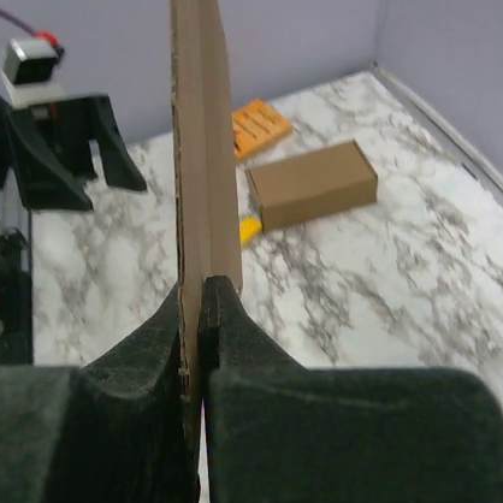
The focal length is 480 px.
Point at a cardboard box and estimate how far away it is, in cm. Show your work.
Pixel: (329, 179)
Edge pixels: (256, 201), (373, 168)
Size in the image = √((373 - 256)² + (201 - 168)²) = 122 px
True size ≈ 18.1 cm
Depth = focal length · true size / size in the image = 480 · 18.1 / 122 = 71.2 cm
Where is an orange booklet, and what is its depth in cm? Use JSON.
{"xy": [260, 125], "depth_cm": 86.2}
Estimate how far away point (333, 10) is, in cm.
89.2
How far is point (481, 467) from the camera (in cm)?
3.0
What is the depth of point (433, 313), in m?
0.594
